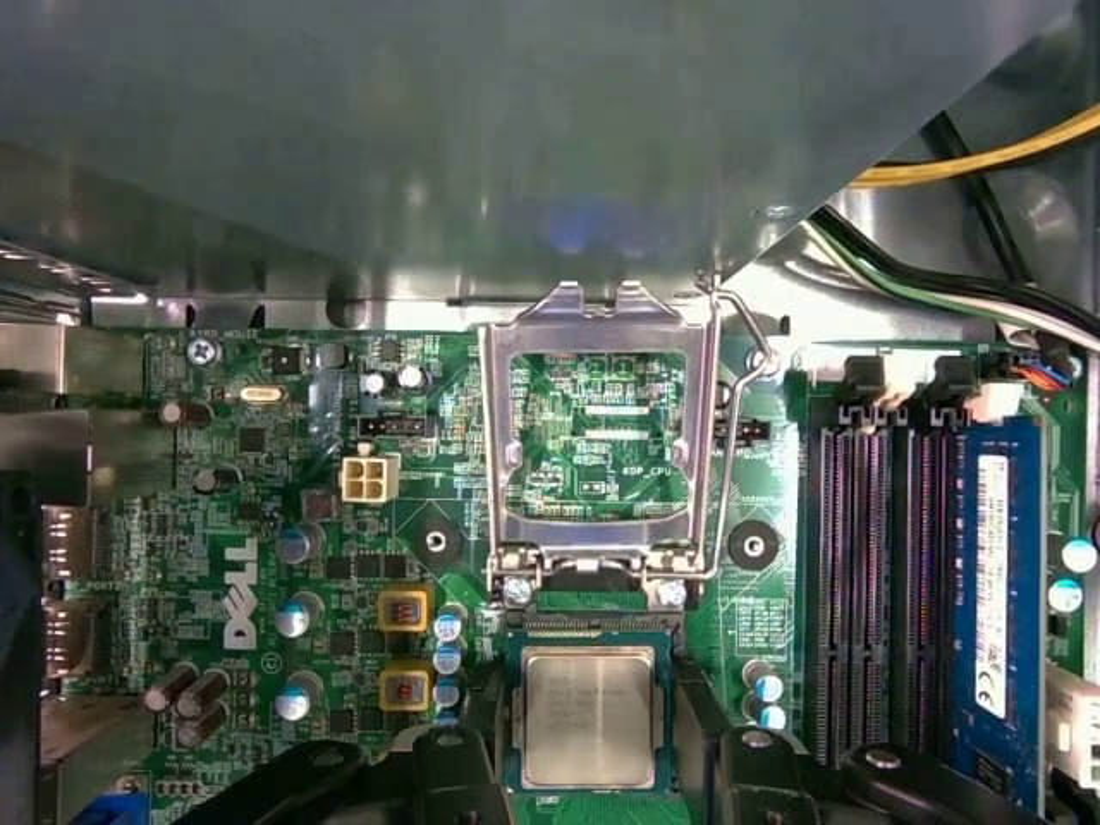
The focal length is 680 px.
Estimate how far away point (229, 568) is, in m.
0.161
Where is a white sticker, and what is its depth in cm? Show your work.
Pixel: (990, 602)
Edges: (990, 712), (993, 456)
Size in the image = √((993 - 990)² + (712 - 456)²) = 256 px
Real size ≈ 5.3 cm
Depth = focal length × real size / size in the image = 680 × 5.3 / 256 = 14.1 cm
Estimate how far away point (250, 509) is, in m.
0.161
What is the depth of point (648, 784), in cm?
15.3
